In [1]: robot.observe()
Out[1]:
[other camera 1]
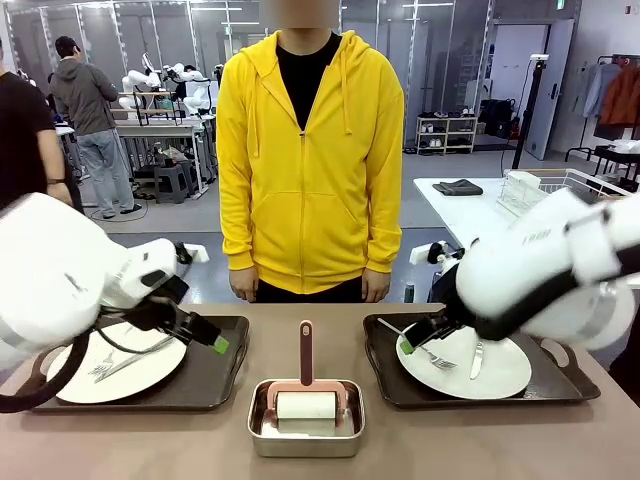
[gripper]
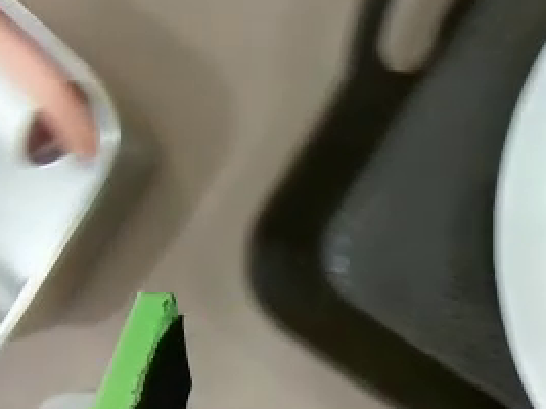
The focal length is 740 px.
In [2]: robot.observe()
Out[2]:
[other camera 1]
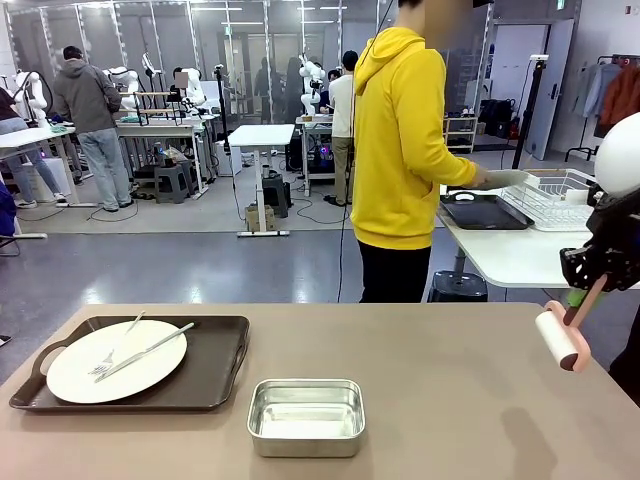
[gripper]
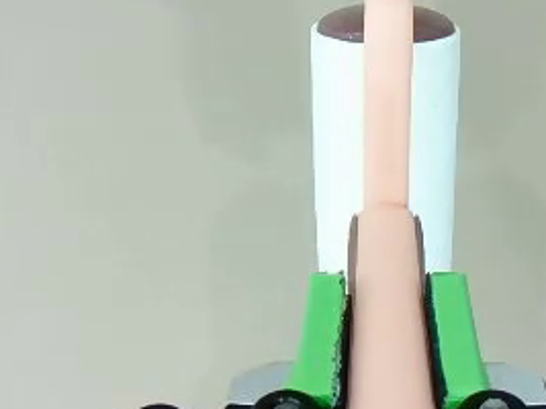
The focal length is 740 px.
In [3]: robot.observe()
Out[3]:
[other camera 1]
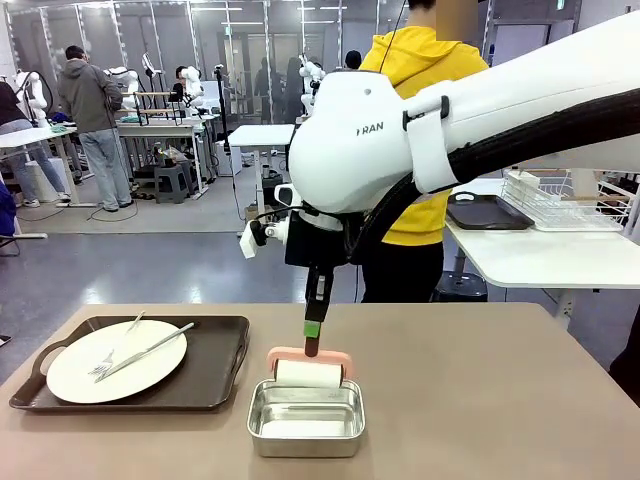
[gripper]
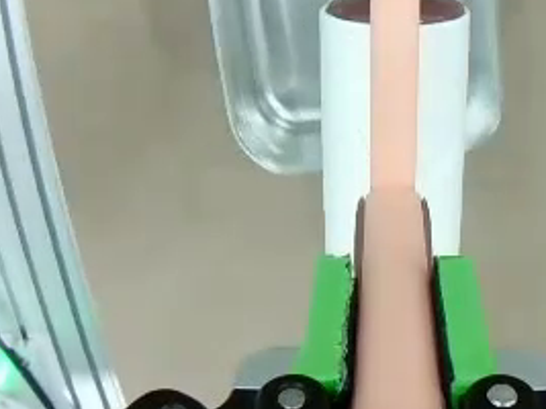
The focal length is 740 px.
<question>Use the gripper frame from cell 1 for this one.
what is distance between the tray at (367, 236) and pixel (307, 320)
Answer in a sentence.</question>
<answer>That's roughly 1.6in.</answer>
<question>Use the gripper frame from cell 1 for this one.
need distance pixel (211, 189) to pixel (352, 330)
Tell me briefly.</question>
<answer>~3.1in</answer>
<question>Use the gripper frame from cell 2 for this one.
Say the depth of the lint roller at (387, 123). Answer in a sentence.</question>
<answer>The lint roller at (387, 123) sits about 6.3in away.</answer>
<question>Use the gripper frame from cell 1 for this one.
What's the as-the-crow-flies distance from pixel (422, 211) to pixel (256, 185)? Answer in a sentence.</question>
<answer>I'd say 2.6in.</answer>
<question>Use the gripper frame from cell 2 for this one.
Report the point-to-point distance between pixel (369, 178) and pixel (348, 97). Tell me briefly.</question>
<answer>Close to 1.3in.</answer>
